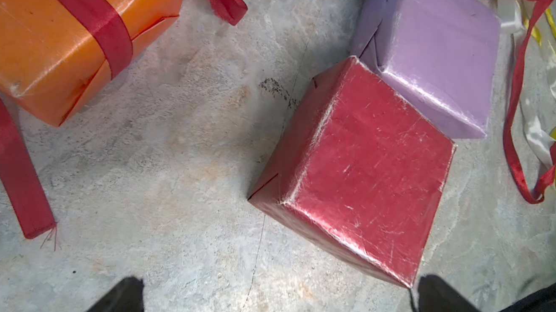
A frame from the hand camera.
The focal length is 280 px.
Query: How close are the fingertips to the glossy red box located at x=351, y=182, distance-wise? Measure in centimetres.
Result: I'd put it at 13.3 centimeters.
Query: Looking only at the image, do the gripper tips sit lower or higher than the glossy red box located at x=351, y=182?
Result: The gripper tips are lower in the image.
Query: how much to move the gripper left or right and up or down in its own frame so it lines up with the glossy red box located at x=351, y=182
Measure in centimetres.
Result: It's 5.4 centimeters to the right and 4.6 centimeters down.
